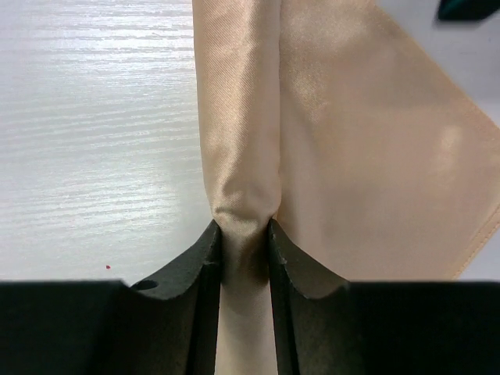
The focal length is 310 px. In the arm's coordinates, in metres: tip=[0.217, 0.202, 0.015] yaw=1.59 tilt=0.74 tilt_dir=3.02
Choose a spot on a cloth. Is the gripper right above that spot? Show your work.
Cloth: at (337, 134)
Where the gripper would land: (244, 230)
Error right in the image ≈ 0.050 m
Error up in the image ≈ 0.046 m
Image right, in the arm's axes = (cos(yaw), sin(yaw)) = (cos(1.59), sin(1.59)) = (-0.019, 1.000)
Image up, in the arm's axes = (-sin(yaw), cos(yaw)) = (-1.000, -0.019)
Move = error right * image right + error up * image up = 0.050 * (-0.019, 1.000) + 0.046 * (-1.000, -0.019) = (-0.047, 0.049) m
Target = tip + move = (0.217, 0.202) + (-0.047, 0.049) = (0.170, 0.251) m
Distance to move = sqrt((-0.047)^2 + 0.049^2) = 0.068 m
Lined up (within 0.02 m)? 0.068 >= 0.02, so no
